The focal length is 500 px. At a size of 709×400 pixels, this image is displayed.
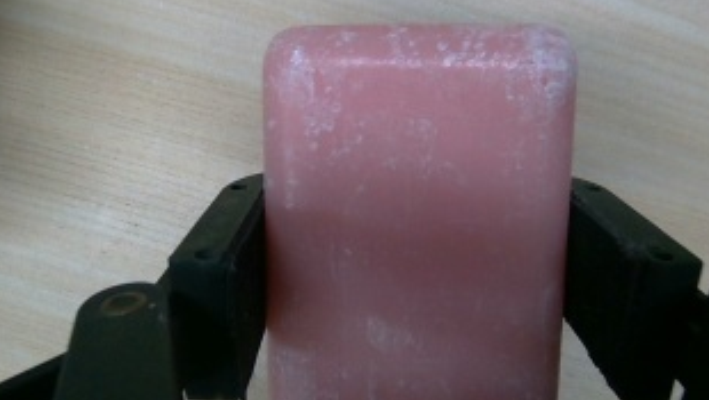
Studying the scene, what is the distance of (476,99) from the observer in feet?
0.25

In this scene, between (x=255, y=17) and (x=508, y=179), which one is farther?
(x=255, y=17)

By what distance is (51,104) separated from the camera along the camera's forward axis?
0.467 feet

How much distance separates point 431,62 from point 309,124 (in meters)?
0.02

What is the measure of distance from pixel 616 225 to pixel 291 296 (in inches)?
2.11

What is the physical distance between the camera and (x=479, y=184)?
7.8 cm

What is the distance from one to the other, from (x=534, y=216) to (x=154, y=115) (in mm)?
108

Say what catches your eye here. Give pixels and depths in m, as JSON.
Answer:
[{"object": "pink soap bar", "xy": [417, 236], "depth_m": 0.080}]

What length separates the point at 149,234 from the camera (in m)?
0.15

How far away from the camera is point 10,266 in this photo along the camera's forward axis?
5.97 inches

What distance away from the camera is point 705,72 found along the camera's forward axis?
122 millimetres

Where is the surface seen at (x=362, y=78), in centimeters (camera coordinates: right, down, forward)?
(0.1, -1.9, 7.6)

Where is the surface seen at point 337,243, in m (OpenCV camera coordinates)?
(-0.003, 0.007, 0.082)

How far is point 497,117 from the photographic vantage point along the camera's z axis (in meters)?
0.08

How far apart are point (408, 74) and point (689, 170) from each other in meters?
0.10

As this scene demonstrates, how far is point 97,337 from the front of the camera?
0.06 m

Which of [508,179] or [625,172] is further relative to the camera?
[625,172]

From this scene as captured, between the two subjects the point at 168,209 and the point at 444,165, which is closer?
the point at 444,165
